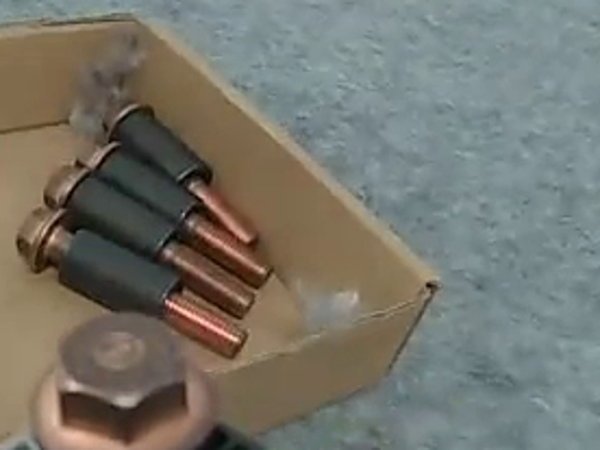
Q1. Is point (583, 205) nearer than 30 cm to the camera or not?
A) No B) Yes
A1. A)

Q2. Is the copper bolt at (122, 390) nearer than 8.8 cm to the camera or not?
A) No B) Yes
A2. A)

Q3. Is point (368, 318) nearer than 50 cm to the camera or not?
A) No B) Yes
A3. B)

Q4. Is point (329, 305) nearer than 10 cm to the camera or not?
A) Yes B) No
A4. B)

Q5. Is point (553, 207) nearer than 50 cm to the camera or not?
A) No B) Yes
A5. B)

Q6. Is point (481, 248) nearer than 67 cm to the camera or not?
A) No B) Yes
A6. B)

